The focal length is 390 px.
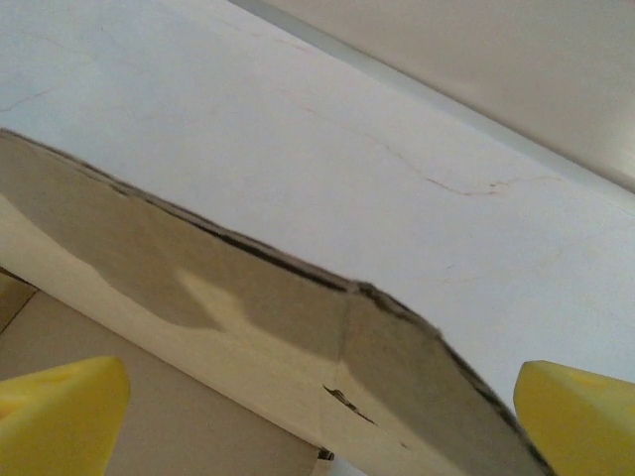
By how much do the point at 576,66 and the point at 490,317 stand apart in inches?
7.69

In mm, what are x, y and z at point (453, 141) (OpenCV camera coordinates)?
(124, -87, 349)

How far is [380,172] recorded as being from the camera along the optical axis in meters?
0.34

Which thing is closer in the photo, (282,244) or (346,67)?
(282,244)

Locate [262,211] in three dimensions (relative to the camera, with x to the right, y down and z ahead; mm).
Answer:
(-46, -23, 337)

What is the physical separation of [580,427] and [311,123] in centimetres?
33.7

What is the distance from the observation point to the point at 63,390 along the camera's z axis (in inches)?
2.90

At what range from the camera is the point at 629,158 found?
0.31 m

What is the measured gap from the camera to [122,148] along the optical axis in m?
0.38

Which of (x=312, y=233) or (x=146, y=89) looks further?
(x=146, y=89)

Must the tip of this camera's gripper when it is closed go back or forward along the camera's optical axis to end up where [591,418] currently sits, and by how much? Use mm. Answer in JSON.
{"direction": "back", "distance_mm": 25}

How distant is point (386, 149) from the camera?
352 millimetres

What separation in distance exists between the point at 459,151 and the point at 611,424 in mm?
309

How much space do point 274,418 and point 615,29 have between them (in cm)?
33.5

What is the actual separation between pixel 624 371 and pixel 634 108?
186 mm

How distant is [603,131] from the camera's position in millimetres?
305

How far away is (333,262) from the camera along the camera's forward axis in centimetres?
31.2

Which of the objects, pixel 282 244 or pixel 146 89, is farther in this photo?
pixel 146 89

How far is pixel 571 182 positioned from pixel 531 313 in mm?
122

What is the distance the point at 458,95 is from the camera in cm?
37.1

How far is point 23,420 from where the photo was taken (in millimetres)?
63

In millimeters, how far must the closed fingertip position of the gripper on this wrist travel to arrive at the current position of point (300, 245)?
229

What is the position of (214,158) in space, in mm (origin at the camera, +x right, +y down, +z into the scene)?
(-94, -75, 365)

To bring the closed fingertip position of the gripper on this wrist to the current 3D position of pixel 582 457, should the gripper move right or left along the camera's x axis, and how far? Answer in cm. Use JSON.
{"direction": "right", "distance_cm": 4.8}

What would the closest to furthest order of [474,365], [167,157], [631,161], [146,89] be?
[474,365] → [631,161] → [167,157] → [146,89]

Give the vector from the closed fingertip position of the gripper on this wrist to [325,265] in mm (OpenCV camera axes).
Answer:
(7, -12, 218)

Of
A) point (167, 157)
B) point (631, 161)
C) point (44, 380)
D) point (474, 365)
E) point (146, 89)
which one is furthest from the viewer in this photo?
point (146, 89)
